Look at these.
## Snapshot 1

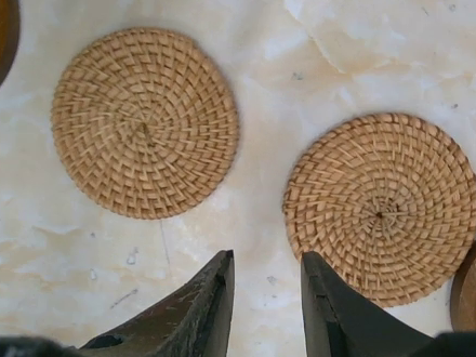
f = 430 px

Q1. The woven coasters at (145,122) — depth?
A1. Approximately 22.7 cm.

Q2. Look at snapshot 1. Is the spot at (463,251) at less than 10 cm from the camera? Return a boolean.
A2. False

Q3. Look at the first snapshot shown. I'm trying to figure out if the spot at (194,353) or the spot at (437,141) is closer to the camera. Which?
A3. The spot at (194,353).

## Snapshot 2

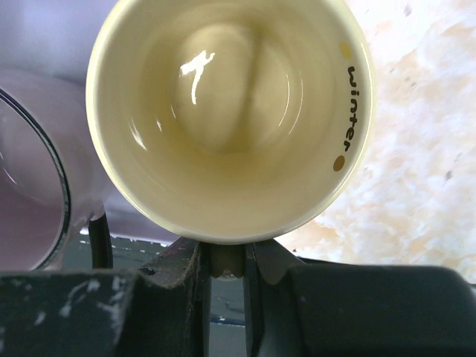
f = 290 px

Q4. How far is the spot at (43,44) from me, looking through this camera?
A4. Approximately 16.8 cm.

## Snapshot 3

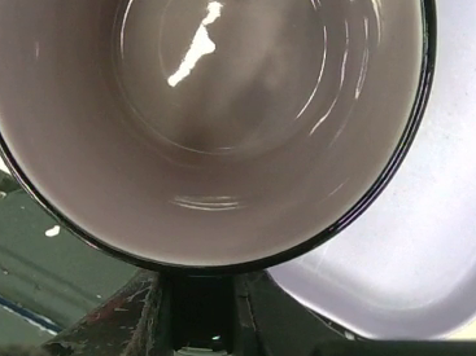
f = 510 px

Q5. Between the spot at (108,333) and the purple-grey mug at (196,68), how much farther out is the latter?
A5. Approximately 5.6 cm.

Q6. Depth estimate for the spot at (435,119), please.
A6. Approximately 18.4 cm.

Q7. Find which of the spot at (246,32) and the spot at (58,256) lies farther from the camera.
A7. The spot at (58,256).

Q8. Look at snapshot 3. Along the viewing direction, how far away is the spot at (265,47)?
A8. Approximately 13.8 cm.

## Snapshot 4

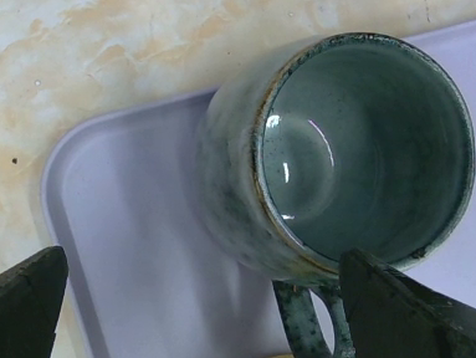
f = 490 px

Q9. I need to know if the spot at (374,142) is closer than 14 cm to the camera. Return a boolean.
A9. False

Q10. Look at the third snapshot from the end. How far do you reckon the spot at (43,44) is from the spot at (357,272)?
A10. Approximately 20.6 cm.

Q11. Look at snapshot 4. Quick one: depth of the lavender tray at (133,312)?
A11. Approximately 21.9 cm.

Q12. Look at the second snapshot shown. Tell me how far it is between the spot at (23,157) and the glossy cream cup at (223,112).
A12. Approximately 12.6 cm.

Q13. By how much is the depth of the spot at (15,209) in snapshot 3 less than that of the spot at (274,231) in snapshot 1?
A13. 4.0 cm.

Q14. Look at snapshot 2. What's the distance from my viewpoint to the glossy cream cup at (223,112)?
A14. Approximately 15.8 cm.

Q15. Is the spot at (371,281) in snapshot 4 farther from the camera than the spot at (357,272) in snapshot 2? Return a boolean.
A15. True

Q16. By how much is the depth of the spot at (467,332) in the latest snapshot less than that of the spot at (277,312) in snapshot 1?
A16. 15.2 cm.

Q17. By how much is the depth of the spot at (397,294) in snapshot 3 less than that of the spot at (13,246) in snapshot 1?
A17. 4.3 cm.

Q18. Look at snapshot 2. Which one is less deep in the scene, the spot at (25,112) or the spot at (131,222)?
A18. The spot at (25,112).

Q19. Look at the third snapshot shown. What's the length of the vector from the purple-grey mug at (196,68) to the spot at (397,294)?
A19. Approximately 12.4 cm.

